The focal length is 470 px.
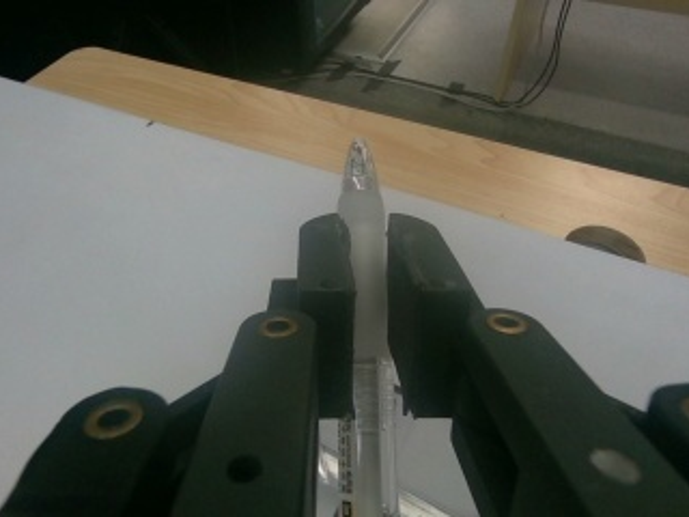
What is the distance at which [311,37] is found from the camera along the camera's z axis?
1.547m

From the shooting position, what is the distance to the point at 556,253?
287 millimetres

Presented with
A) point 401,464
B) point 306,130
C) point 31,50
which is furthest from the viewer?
point 31,50

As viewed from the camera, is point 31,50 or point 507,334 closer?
point 507,334

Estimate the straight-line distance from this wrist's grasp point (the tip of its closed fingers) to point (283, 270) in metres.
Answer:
0.179

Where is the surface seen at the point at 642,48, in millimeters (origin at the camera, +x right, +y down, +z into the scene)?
(1095, -772, 1738)

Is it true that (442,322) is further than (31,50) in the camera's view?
No

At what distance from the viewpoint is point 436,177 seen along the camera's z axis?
36.0 cm

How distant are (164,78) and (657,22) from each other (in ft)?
6.902

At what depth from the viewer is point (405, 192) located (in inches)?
12.64

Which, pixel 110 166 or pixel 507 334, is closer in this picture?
pixel 507 334

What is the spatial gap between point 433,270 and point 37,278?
293mm

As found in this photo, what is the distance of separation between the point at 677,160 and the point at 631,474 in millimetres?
1635

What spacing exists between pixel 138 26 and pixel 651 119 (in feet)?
5.056

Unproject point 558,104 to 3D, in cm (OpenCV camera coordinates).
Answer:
(69.5, -50.0, 153.3)

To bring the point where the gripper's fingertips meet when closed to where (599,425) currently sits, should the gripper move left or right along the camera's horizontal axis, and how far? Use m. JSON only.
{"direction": "right", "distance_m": 0.024}

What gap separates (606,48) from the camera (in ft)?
5.717

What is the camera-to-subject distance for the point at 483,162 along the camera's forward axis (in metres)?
0.369

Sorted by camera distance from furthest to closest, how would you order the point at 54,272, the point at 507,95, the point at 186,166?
1. the point at 507,95
2. the point at 186,166
3. the point at 54,272

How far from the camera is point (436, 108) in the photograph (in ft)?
5.021

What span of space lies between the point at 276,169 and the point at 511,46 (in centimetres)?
132.0

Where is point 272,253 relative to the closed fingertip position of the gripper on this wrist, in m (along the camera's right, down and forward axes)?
(-0.051, -0.010, 0.182)

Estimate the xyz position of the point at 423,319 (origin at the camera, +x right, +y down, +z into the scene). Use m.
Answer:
(0.013, 0.010, 0.079)

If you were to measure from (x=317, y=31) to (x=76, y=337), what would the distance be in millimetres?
1556

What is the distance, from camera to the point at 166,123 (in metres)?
0.414

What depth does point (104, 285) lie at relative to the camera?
0.931 ft

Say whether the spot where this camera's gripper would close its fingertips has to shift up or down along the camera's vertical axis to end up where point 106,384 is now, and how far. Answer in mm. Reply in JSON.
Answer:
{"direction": "down", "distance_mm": 60}
